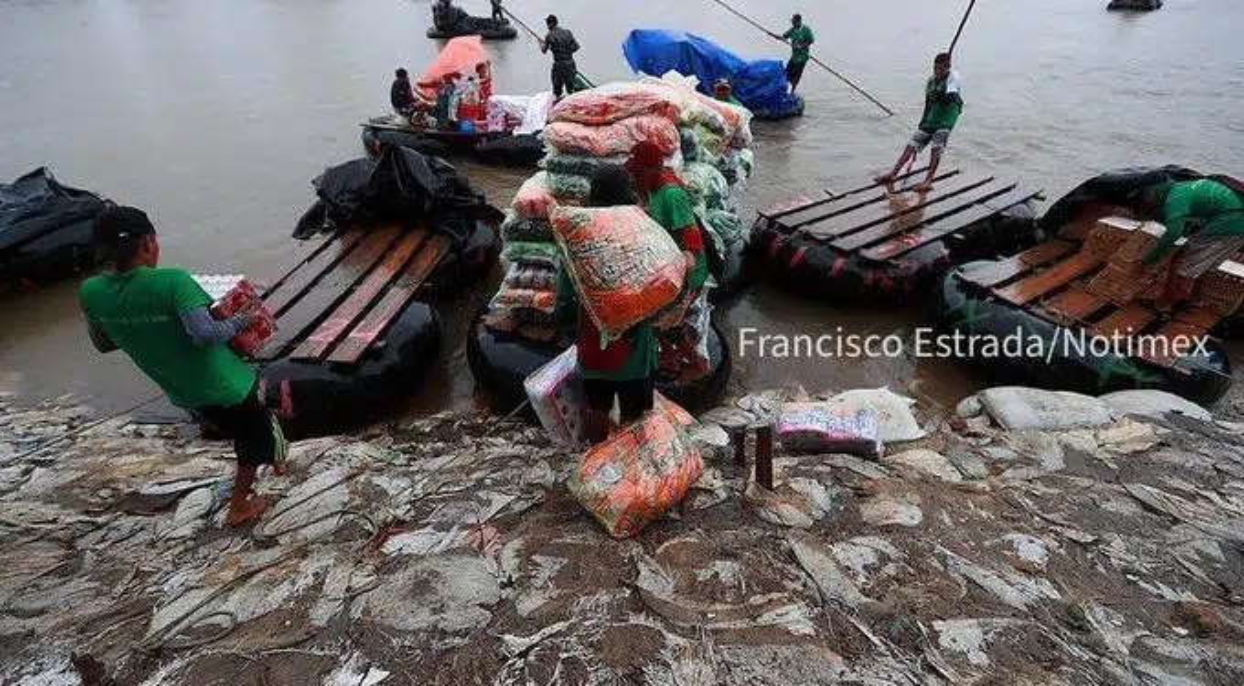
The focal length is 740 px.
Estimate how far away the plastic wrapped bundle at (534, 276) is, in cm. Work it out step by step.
Edge pixels: (505, 274), (556, 280)
Physical size ≈ 33.9 cm
Size in pixels = √((556 - 505)² + (280 - 274)²) = 51 px
Distance = focal length × physical size / size in pixels = 740 × 33.9 / 51 = 491.9 cm
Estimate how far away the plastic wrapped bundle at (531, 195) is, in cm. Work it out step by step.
Edge pixels: (540, 171), (540, 218)
Physical size ≈ 31.1 cm
Size in pixels = 218 - 171 = 47 px
Distance = focal length × physical size / size in pixels = 740 × 31.1 / 47 = 489.7 cm
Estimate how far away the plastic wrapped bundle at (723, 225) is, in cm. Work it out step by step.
Edge pixels: (708, 209), (739, 239)
Physical size ≈ 33.7 cm
Size in pixels = √((739 - 708)² + (239 - 209)²) = 43 px
Distance = focal length × physical size / size in pixels = 740 × 33.7 / 43 = 580.0 cm
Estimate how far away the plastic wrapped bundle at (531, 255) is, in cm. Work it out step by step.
Edge pixels: (502, 249), (561, 255)
Physical size ≈ 39.3 cm
Size in pixels = √((561 - 502)² + (255 - 249)²) = 59 px
Distance = focal length × physical size / size in pixels = 740 × 39.3 / 59 = 492.9 cm
